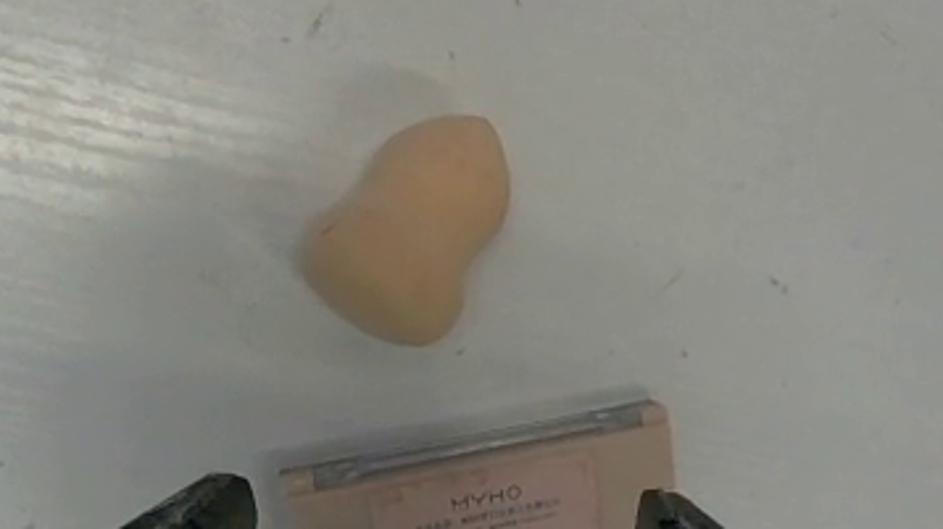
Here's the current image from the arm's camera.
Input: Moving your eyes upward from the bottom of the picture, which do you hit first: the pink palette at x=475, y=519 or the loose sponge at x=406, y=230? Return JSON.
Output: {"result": "the pink palette"}
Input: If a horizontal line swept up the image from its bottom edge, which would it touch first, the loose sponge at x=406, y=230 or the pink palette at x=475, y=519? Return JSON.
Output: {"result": "the pink palette"}
